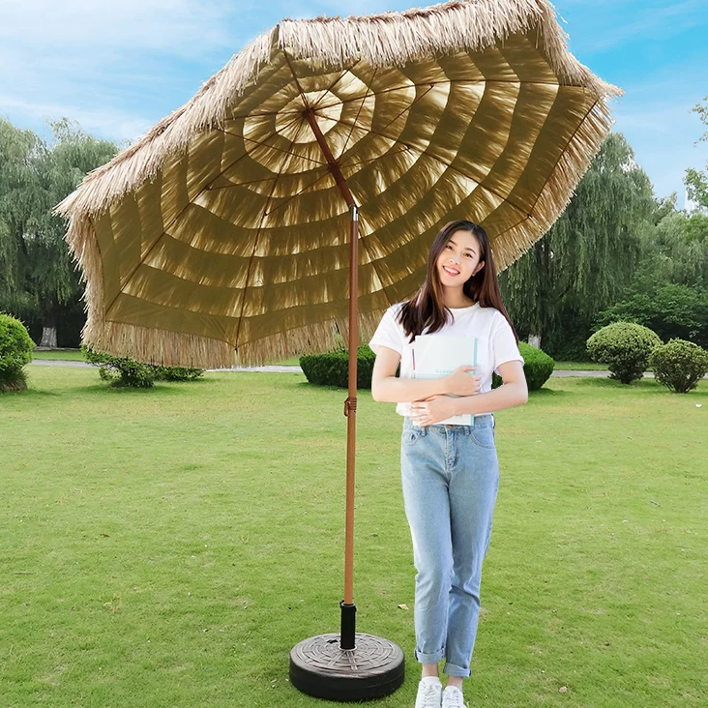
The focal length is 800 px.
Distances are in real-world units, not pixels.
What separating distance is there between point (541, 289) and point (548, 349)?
219cm

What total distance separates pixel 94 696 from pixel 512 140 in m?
2.64

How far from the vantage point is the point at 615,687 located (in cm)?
302

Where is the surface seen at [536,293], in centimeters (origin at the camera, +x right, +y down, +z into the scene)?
(480, -159, 2099)

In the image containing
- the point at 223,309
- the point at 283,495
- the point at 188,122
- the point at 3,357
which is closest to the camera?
the point at 188,122

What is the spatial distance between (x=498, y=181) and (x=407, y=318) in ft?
3.50

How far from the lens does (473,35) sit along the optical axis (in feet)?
7.34

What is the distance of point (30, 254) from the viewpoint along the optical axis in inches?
917

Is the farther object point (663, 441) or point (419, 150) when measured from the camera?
point (663, 441)

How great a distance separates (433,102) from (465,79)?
0.74 ft

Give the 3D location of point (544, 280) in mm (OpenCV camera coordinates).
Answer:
(5094, -1957, 21363)

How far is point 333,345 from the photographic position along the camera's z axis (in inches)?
138

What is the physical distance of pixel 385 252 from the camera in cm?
352

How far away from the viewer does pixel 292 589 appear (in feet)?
13.4

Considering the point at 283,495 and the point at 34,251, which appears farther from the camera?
the point at 34,251

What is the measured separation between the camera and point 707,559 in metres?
4.63

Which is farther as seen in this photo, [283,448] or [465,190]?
[283,448]

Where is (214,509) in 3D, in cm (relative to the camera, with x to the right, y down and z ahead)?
(-99, 111, 571)

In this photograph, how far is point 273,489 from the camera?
633 cm

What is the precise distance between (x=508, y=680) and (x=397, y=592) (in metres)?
1.04

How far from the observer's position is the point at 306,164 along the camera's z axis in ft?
10.5

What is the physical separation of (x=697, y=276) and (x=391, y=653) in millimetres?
25414

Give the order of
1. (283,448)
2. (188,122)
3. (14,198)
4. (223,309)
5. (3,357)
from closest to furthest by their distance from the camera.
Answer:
(188,122), (223,309), (283,448), (3,357), (14,198)
